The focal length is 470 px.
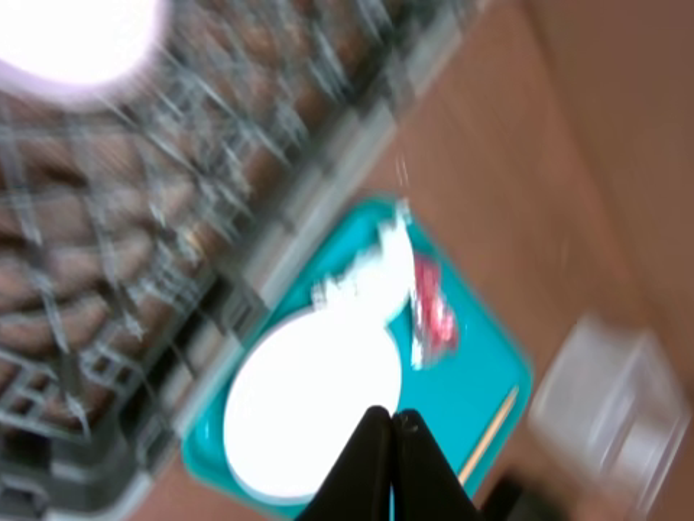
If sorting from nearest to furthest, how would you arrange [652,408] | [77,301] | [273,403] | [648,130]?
[77,301]
[273,403]
[648,130]
[652,408]

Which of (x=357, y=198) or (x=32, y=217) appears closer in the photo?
(x=32, y=217)

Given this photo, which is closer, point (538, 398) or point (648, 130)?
point (648, 130)

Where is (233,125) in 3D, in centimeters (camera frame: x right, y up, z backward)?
(-8.7, 10.5, -37.4)

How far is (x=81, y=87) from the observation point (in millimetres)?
261

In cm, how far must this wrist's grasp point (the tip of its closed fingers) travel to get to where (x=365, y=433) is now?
1.8

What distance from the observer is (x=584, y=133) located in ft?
2.04

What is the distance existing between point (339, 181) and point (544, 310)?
1.491 feet

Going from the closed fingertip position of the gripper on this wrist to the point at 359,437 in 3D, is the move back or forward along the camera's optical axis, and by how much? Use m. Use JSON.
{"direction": "back", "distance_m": 0.018}

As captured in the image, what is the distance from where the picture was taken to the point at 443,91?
1.595 ft

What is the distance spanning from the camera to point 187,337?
0.35 metres

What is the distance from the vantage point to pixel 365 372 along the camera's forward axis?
1.594ft

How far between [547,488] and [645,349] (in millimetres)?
288

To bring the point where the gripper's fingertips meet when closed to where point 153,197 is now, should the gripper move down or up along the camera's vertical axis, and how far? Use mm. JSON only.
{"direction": "up", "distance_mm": 79}

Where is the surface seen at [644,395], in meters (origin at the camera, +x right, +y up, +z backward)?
(0.570, -0.260, -0.844)

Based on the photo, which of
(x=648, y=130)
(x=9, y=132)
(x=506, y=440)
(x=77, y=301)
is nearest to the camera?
(x=9, y=132)

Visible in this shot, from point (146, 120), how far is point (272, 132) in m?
0.09

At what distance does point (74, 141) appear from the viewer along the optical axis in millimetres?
321

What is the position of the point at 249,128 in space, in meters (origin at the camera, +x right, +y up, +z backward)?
(-0.076, 0.105, -0.381)

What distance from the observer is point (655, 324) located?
0.88m

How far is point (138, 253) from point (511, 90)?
0.44m

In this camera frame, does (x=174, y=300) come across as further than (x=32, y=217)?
Yes

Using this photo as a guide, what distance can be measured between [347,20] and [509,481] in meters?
0.66

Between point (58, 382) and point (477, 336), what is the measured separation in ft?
1.43

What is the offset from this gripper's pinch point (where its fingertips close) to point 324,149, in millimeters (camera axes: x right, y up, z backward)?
(-25, 119, -269)

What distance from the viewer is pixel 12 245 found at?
12.54 inches

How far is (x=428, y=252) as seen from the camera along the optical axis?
19.91 inches
